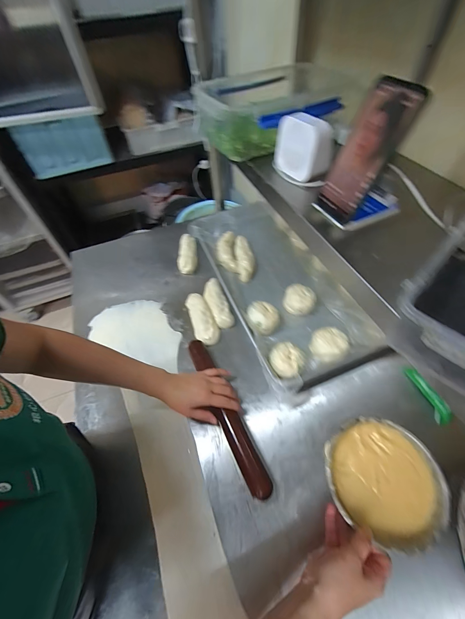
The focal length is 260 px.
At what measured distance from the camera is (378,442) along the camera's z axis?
432 mm

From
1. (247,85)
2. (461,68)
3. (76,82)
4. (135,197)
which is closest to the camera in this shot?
(461,68)

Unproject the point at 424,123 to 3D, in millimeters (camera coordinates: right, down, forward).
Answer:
(325, -314, 448)

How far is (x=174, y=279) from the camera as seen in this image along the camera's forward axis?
0.80m

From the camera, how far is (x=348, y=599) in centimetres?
30.0

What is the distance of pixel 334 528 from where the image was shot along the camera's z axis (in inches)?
15.11

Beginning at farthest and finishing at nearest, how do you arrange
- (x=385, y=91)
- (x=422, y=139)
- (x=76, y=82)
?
(x=76, y=82)
(x=422, y=139)
(x=385, y=91)

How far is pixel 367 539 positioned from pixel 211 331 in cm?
43.9

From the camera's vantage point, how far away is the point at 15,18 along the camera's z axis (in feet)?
3.33

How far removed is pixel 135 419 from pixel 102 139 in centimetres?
148.9

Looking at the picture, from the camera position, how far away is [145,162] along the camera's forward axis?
4.985 ft

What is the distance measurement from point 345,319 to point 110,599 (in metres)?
0.62

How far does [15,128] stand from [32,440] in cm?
152.1

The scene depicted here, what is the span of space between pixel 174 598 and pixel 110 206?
90.53 inches

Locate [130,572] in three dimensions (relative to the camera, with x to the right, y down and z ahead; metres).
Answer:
(-0.155, 0.400, 0.402)

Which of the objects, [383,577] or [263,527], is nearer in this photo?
[383,577]

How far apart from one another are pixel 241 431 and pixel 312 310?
1.106 ft

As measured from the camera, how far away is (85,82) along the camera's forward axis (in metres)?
1.08

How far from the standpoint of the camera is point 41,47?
1.05 meters

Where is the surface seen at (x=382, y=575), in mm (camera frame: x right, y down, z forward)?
(185, 330, 328)

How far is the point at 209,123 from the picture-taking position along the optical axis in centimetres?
57.3

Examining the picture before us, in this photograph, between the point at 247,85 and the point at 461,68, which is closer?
the point at 461,68

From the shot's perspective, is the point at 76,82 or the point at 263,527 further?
the point at 76,82
